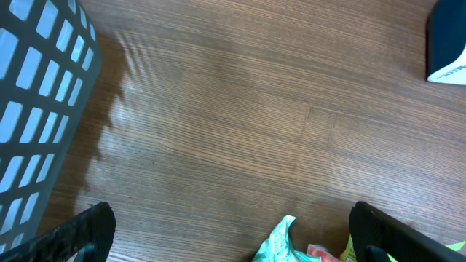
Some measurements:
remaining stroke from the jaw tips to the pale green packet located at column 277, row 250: 98 mm
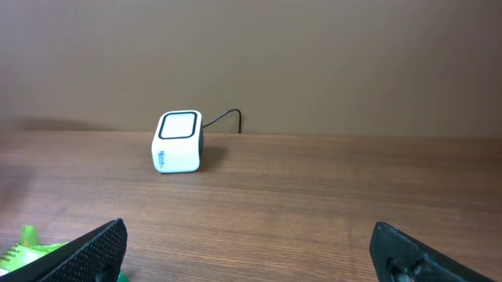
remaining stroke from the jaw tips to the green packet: 128 mm
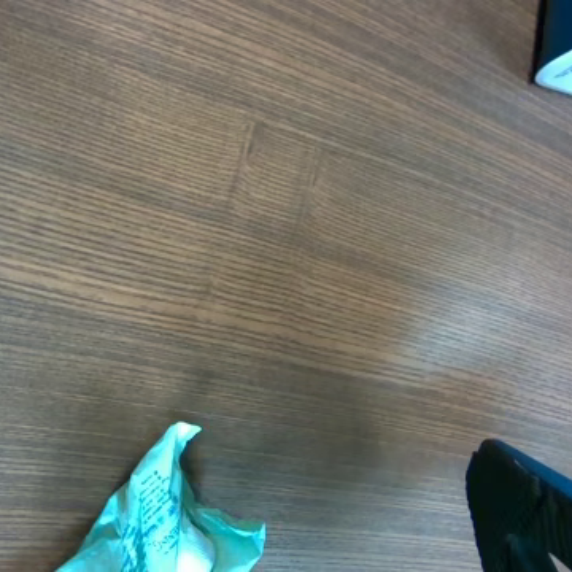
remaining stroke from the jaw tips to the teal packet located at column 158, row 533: 59 mm
